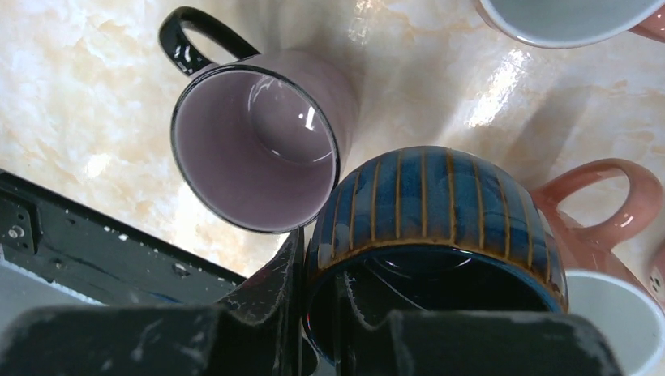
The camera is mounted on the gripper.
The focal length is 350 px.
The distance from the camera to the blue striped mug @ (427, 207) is 9 cm.
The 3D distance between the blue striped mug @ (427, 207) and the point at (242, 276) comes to 28 cm.
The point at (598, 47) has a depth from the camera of 19 cm.
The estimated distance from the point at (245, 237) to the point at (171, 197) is 7 cm.
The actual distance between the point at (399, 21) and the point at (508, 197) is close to 15 cm.
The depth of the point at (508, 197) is 10 cm.
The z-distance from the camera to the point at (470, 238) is 9 cm.
